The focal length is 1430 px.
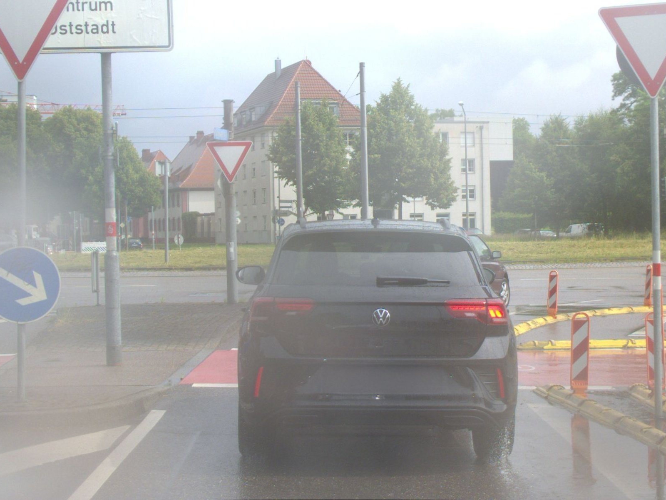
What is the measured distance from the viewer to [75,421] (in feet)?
35.3

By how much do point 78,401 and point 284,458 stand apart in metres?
3.08

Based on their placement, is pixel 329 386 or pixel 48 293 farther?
pixel 48 293

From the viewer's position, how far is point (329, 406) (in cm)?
832

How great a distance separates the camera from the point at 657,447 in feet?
32.3

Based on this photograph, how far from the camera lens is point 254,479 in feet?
27.5

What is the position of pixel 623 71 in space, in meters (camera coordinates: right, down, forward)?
(2.34, -1.42, 11.48)

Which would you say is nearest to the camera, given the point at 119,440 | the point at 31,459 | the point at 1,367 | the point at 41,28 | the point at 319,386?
the point at 319,386

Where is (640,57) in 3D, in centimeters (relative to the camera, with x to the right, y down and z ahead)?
(240, -149, 1114)

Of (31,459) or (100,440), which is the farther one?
(100,440)

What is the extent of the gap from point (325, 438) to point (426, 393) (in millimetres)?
655

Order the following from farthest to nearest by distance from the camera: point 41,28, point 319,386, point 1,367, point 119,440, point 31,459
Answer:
point 1,367 → point 41,28 → point 119,440 → point 31,459 → point 319,386

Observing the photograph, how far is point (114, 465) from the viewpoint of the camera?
8952 mm

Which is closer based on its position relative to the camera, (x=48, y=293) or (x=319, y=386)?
(x=319, y=386)

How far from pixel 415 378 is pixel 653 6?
449 cm

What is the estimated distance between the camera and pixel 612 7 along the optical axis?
11.4 m

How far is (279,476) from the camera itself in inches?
327

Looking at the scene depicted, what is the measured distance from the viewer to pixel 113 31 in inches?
598

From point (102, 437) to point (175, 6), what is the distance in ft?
20.9

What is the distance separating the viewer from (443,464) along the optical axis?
845 centimetres

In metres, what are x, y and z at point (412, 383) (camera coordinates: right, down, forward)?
(0.47, 0.78, 8.40)

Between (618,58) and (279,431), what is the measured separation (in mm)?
4848

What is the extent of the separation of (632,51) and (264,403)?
459cm
